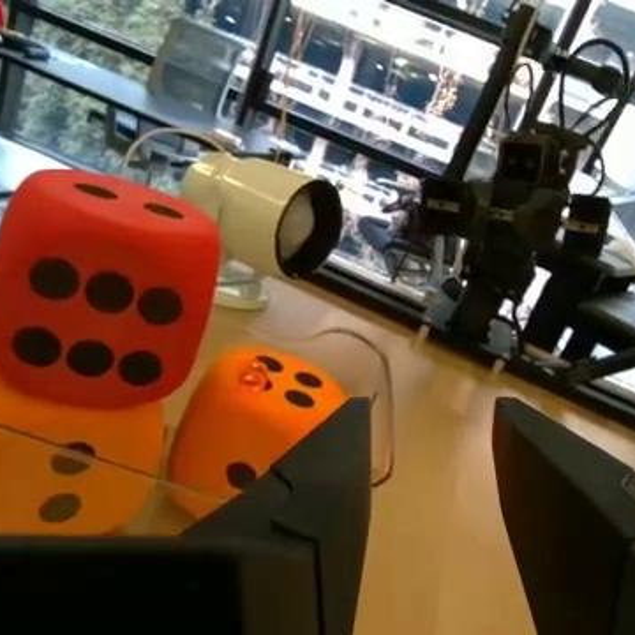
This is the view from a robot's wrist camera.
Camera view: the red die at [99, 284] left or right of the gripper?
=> Left.
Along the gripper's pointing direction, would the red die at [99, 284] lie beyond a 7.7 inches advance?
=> Nope.
